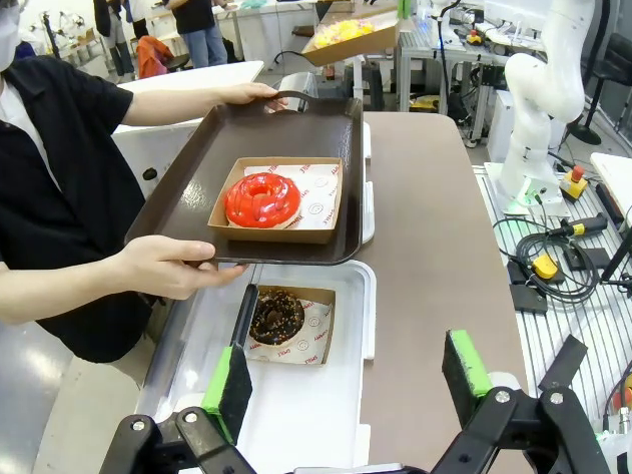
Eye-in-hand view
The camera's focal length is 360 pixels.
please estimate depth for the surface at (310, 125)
Roughly 24.1 in.
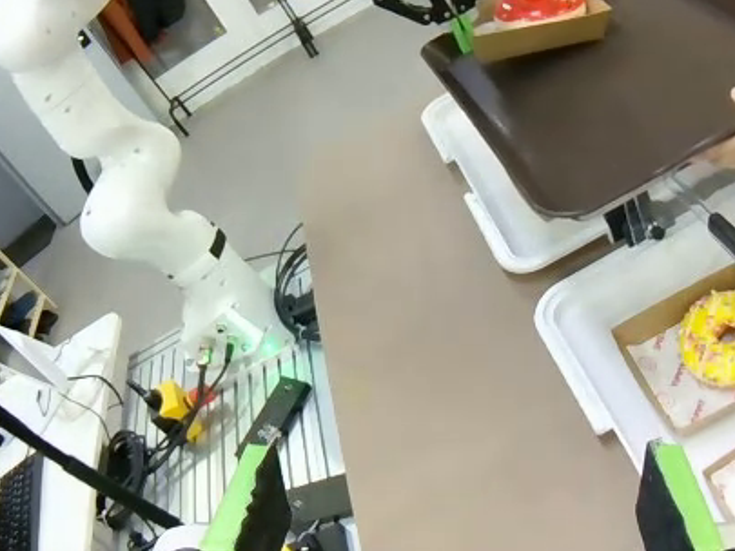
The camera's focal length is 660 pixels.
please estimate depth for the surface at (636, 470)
Roughly 20.1 in.
